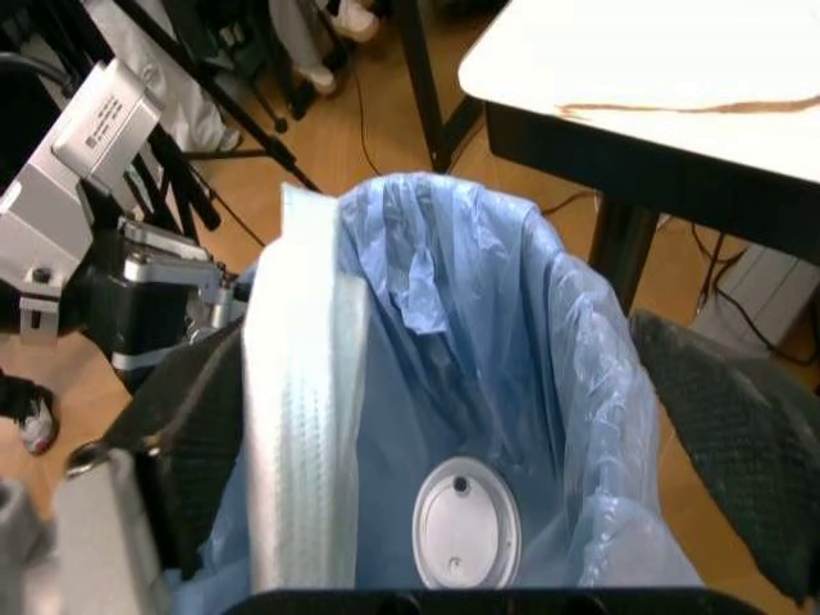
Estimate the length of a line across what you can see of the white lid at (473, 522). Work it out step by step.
True size ≈ 8.2 cm
Endpoints: (413, 522), (519, 522)
Size in pixels = 519 − 413 = 106 px
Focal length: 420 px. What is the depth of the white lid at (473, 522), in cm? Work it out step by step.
Distance from the camera = focal length × true size / size in pixels = 420 × 8.2 / 106 = 32.5 cm
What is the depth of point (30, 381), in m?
1.469
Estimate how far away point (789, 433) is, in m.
0.069
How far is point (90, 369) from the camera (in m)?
1.536
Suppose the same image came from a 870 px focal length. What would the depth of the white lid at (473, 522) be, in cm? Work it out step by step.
Distance from the camera = focal length × true size / size in pixels = 870 × 8.2 / 106 = 67.3 cm
